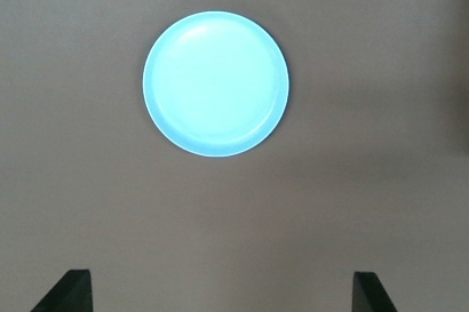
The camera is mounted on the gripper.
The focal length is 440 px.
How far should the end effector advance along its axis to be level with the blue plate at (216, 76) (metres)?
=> About 0.422 m.
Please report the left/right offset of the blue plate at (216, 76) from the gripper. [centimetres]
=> Left: 3.3 cm.
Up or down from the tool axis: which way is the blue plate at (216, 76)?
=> Up.
